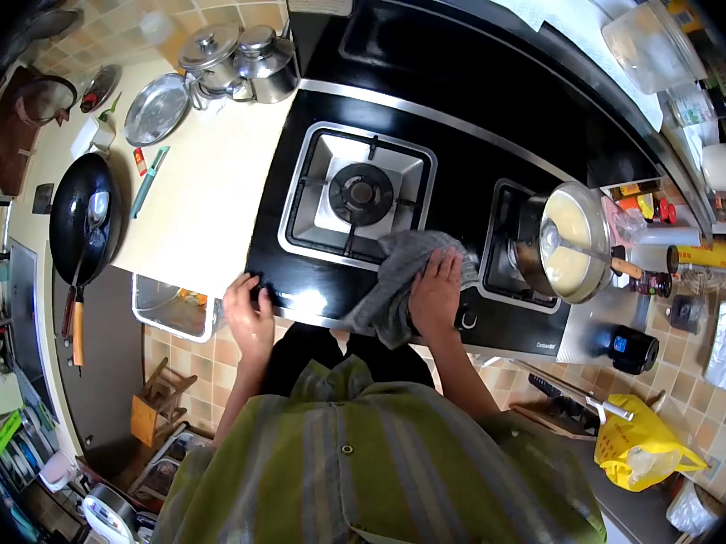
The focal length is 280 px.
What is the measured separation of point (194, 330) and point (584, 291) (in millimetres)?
903

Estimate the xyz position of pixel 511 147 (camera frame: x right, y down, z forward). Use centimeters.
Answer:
(36.2, -30.8, 56.6)

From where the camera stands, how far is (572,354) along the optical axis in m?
0.630

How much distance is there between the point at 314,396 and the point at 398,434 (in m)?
0.188

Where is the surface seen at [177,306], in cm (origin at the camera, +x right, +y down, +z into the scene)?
(-54.9, 9.9, 69.3)

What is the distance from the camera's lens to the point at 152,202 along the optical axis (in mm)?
492

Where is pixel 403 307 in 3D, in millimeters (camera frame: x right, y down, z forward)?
(77, 68, 524)

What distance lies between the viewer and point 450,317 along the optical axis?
0.463 m

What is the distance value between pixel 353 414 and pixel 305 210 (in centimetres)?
38.5

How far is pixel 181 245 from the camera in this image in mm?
520

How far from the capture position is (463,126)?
1.832 feet

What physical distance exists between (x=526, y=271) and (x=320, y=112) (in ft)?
3.315

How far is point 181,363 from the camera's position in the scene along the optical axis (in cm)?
122.9

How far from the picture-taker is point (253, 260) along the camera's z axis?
755mm

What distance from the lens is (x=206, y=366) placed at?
1282 mm

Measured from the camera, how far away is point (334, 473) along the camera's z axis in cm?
20.6

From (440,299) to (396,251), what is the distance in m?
0.121
